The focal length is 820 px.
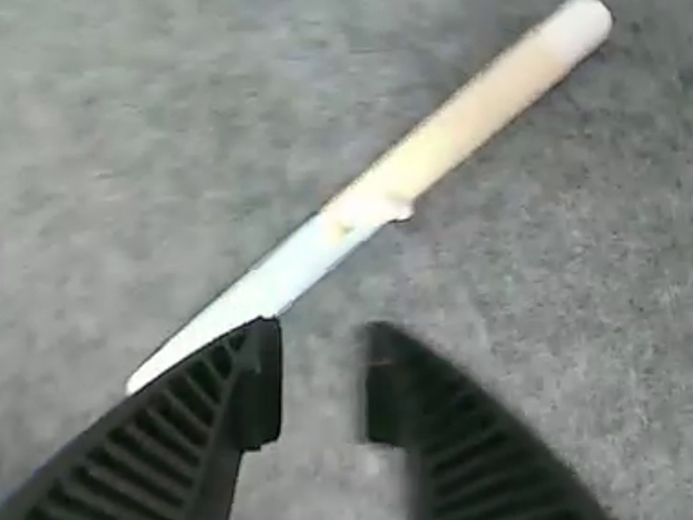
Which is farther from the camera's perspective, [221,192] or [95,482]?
[221,192]

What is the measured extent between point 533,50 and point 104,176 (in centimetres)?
11.2

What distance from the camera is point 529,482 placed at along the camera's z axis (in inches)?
3.81

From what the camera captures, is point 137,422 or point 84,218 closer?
point 137,422

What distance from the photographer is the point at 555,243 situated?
194 millimetres

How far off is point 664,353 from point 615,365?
0.037ft

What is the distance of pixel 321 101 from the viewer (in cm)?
20.3

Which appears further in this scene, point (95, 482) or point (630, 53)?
point (630, 53)

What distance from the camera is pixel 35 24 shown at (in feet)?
0.703

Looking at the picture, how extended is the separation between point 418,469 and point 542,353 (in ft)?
0.334

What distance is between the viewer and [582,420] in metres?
0.194

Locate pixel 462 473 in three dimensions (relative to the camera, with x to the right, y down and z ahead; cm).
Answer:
(1.4, 2.5, 9.9)

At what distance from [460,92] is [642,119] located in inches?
1.68

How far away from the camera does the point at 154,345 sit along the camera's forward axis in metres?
0.211

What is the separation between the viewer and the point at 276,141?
0.205 metres

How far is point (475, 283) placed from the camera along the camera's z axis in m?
0.197

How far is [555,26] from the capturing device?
0.616ft

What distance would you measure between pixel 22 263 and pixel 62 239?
0.013 m

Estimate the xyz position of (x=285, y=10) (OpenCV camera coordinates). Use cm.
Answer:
(-1.5, -6.3, 20.4)

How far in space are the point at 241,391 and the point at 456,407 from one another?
0.029 m

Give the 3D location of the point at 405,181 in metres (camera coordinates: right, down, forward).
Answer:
(0.014, -0.018, 0.192)
